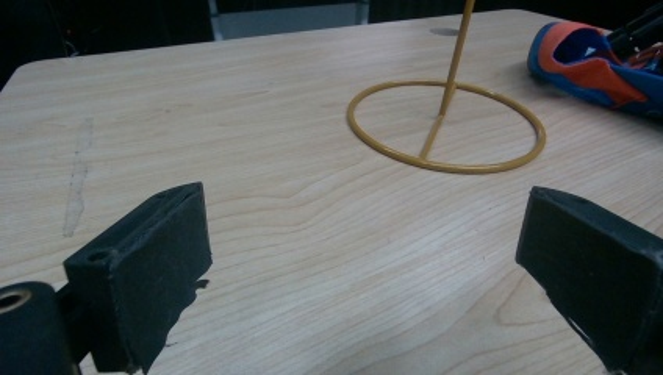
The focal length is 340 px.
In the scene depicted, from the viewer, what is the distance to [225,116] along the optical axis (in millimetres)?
289

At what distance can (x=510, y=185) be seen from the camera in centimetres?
21.6

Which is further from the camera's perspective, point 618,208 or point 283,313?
point 618,208

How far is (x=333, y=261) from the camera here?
167 mm

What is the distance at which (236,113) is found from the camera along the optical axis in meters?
0.29

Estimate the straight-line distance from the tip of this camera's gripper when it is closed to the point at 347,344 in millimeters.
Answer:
60

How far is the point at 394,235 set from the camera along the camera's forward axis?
0.18m

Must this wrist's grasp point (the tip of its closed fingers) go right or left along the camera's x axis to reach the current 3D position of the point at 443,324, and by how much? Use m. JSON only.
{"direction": "right", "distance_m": 0.037}

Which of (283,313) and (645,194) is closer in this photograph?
(283,313)

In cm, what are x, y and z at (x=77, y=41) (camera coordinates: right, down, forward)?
(-114.0, -65.8, 151.4)

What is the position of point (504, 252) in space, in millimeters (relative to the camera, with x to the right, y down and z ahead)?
(89, 33, 172)

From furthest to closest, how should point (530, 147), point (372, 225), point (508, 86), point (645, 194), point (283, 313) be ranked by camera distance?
1. point (508, 86)
2. point (530, 147)
3. point (645, 194)
4. point (372, 225)
5. point (283, 313)

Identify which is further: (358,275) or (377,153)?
(377,153)

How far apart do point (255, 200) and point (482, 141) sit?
0.18 metres

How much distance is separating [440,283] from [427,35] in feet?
1.46

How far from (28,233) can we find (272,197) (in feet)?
0.43

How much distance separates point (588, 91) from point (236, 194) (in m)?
0.33

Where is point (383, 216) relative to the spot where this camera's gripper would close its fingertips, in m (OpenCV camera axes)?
(0.020, 0.010, 0.080)

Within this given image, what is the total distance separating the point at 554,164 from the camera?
234 mm

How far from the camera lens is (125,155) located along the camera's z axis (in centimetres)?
24.0

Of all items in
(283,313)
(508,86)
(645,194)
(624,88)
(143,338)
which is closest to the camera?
(143,338)

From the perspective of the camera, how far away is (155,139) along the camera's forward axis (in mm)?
257

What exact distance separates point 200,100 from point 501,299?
0.29 meters

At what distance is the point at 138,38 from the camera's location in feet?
4.91

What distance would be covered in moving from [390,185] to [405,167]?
0.02 metres

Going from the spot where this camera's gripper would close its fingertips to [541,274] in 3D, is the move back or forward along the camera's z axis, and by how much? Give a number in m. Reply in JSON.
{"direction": "back", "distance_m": 0.027}

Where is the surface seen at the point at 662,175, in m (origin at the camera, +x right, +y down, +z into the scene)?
(0.222, -0.008, 0.225)
